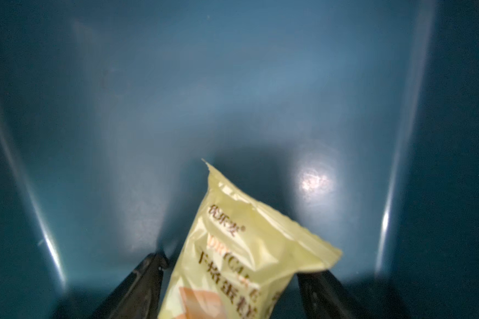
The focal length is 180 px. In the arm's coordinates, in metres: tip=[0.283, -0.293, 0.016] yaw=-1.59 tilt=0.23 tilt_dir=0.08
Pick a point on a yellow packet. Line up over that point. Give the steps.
Yellow packet: pixel (243, 273)
Where the gripper would land: (222, 257)
Gap right in the image ~ 0.009 m
Gap up in the image ~ 0.022 m (measured in the arm's xy plane; from this camera angle, the point appears below the landing spot)
Image right, in the arm's axes = (cos(yaw), sin(yaw)) = (cos(-1.59), sin(-1.59)) = (-0.019, -1.000)
Image up, in the arm's axes = (-sin(yaw), cos(yaw)) = (1.000, -0.019)
Move = gap right * image right + gap up * image up = 0.009 * (-0.019, -1.000) + 0.022 * (1.000, -0.019) = (0.022, -0.009) m
Target = tip + move = (0.283, -0.293) + (0.022, -0.009) = (0.305, -0.302) m
Length of the move = sqrt(0.022**2 + (-0.009)**2) = 0.024 m
Lined up to begin with (within 0.02 m)? 0.024 >= 0.02, so no
